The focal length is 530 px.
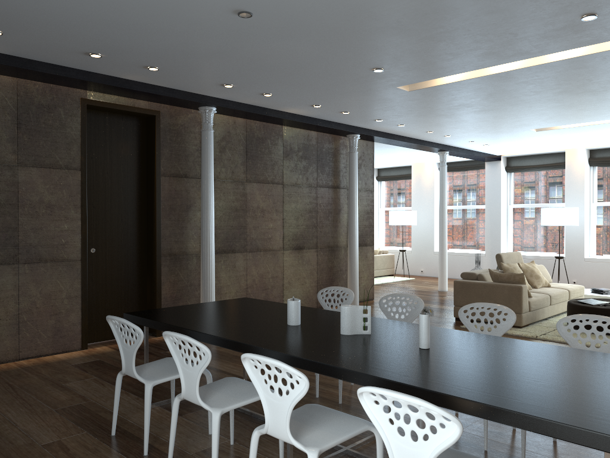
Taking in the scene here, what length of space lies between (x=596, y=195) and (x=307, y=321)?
10.1m

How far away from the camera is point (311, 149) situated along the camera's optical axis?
8.51 metres

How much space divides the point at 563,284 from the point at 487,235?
3.99 m

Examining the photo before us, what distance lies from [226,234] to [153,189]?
1230mm

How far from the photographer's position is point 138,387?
4.55m

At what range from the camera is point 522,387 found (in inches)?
86.6

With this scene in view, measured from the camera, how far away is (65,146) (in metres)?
5.76

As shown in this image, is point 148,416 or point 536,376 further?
point 148,416

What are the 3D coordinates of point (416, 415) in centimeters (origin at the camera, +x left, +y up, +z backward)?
(-39, -66, -186)

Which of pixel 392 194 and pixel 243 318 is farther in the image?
pixel 392 194

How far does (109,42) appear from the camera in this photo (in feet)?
15.1

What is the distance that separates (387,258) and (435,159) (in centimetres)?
282

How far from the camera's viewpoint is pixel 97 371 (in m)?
5.06

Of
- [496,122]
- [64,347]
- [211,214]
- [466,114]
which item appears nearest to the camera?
[64,347]

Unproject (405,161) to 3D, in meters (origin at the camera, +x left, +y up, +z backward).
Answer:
(-2.60, 1.73, -13.66)

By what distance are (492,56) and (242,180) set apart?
3.77 m

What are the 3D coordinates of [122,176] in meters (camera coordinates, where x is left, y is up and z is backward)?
(2.24, 0.65, -6.47)

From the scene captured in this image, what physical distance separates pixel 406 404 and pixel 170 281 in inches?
207

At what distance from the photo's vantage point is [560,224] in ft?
34.2

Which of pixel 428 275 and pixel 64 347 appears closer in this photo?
pixel 64 347

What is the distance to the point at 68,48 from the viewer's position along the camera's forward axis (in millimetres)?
4782

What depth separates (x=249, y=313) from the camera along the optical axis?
4018 mm

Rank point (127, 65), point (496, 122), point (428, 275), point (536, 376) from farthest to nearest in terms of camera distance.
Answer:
1. point (428, 275)
2. point (496, 122)
3. point (127, 65)
4. point (536, 376)
